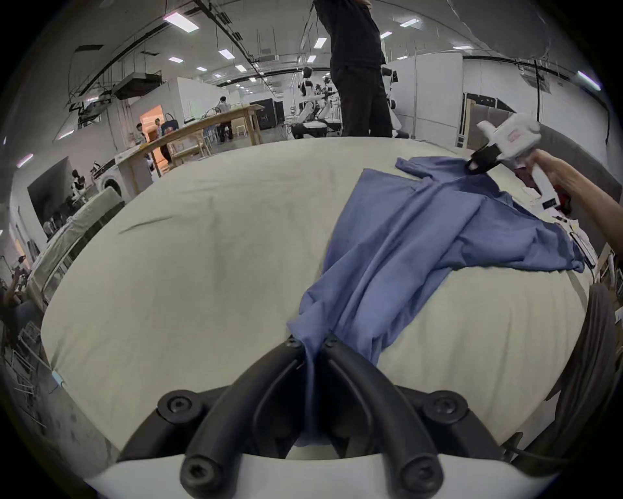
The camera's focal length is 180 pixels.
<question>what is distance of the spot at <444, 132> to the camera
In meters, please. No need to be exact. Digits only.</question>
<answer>1.98</answer>
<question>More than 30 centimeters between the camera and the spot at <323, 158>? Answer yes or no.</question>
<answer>yes</answer>
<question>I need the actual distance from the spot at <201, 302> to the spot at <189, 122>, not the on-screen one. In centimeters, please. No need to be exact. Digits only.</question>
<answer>224</answer>
